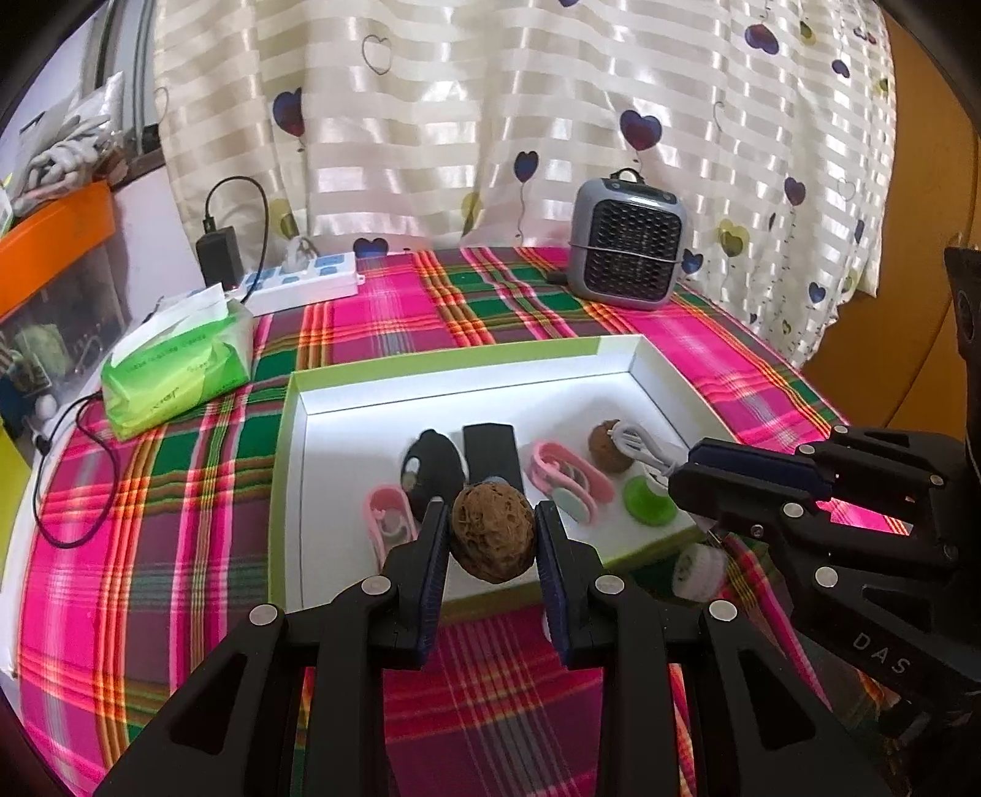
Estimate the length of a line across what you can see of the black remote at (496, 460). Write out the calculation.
Actual span: about 2.6 cm
Edge pixels: (467, 465), (518, 458)
Span in pixels = sqrt((518 - 467)^2 + (465 - 458)^2) = 51 px
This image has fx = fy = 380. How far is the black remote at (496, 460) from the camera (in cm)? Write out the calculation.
Depth = focal length * actual span / span in pixels = 380 * 2.6 / 51 = 19.4 cm
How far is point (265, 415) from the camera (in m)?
0.224
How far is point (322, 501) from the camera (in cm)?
18.1
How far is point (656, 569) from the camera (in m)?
0.164
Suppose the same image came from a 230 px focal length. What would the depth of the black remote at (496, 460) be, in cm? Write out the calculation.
Depth = focal length * actual span / span in pixels = 230 * 2.6 / 51 = 11.7 cm
